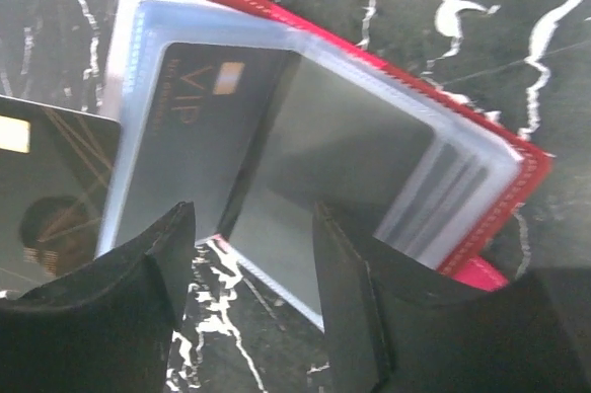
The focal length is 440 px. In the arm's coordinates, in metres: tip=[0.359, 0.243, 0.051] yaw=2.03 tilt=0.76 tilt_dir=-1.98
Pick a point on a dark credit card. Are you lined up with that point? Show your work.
Dark credit card: at (9, 157)
Where the gripper would land if lowered vertically: (261, 189)
Error right in the image ~ -0.040 m
Error up in the image ~ 0.025 m
Image right, in the arm's axes = (cos(yaw), sin(yaw)) = (cos(2.03), sin(2.03)) = (-0.443, 0.896)
Image up, in the arm's axes = (-sin(yaw), cos(yaw)) = (-0.896, -0.443)
Move = error right * image right + error up * image up = -0.040 * (-0.443, 0.896) + 0.025 * (-0.896, -0.443) = (-0.005, -0.047) m
New position = tip + move = (0.359, 0.243) + (-0.005, -0.047) = (0.354, 0.196) m
Length of the move = sqrt((-0.005)**2 + (-0.047)**2) = 0.047 m
Lined up (within 0.02 m)? 0.047 >= 0.02, so no
